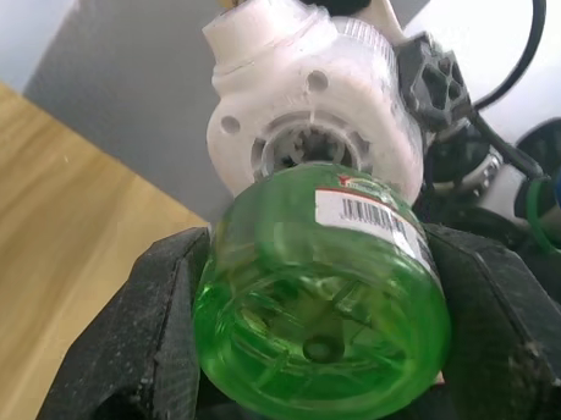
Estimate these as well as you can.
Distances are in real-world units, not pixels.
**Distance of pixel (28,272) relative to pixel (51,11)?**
395 millimetres

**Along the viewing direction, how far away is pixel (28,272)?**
336 millimetres

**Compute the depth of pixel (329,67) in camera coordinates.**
120 millimetres

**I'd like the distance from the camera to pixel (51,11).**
584 millimetres

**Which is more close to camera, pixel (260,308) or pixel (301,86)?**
pixel (260,308)

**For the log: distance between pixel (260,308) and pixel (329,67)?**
67 millimetres

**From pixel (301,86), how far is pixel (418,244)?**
58 millimetres

